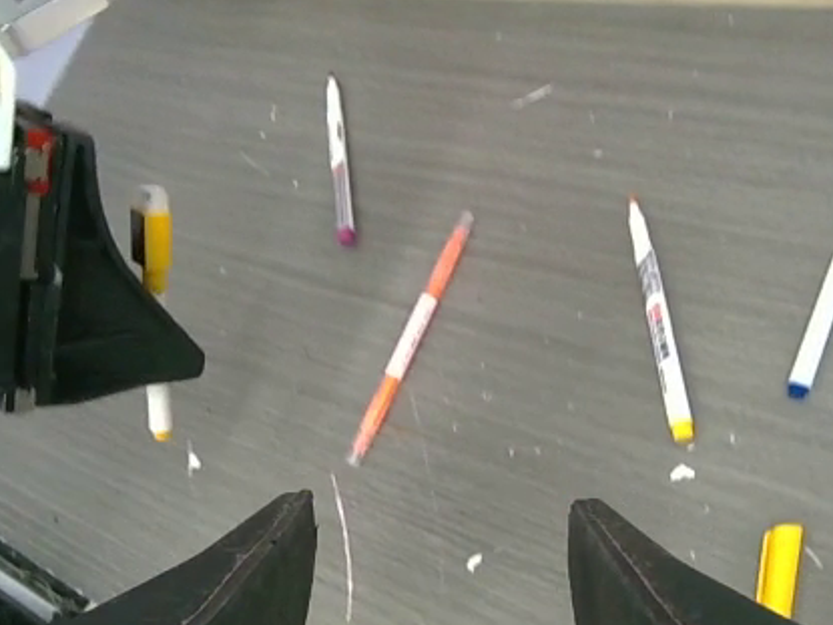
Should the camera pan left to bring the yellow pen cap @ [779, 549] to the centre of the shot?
no
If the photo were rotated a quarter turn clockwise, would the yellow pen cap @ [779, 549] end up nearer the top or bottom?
bottom
